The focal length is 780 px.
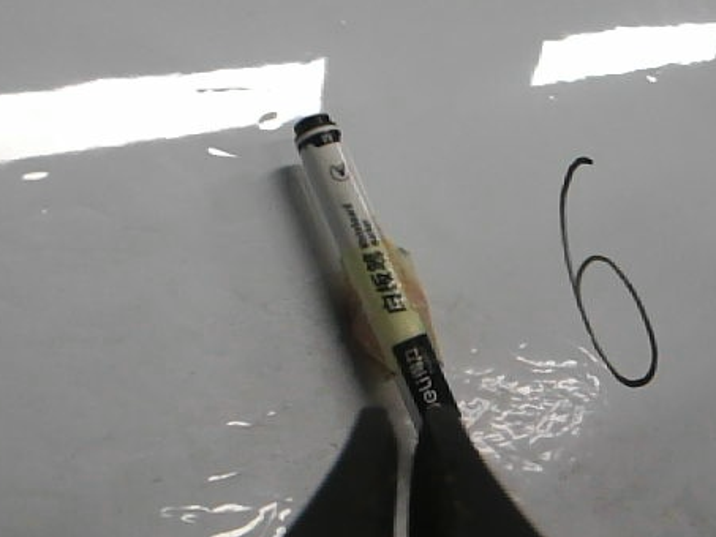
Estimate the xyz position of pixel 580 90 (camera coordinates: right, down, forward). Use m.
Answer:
(0.097, -0.078, 0.333)

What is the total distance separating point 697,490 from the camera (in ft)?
0.96

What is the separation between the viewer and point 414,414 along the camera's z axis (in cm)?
23.9

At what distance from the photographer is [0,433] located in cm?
21.1

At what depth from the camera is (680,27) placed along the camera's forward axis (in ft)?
1.23

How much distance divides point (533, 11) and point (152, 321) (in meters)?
0.21

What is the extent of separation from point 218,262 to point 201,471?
63mm

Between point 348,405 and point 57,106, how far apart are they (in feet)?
0.42

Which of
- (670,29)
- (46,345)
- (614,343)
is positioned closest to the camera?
(46,345)

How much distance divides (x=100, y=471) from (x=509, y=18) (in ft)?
0.78

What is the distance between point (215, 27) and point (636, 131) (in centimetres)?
18.8

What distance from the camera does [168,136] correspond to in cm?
25.3

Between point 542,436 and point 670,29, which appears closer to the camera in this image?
point 542,436

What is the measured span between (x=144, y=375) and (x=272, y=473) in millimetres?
47

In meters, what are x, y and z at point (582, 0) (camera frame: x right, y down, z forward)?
(0.104, -0.124, 0.352)

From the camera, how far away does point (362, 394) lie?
253 millimetres

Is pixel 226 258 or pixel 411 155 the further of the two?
pixel 411 155

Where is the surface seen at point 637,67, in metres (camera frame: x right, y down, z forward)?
(0.130, -0.094, 0.354)

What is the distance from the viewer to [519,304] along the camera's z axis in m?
0.29

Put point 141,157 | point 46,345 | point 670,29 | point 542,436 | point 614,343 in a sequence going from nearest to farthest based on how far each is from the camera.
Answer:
point 46,345 < point 141,157 < point 542,436 < point 614,343 < point 670,29

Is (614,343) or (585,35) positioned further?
(585,35)

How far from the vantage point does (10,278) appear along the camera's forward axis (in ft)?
0.73

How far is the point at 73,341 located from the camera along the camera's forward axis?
22.4 cm
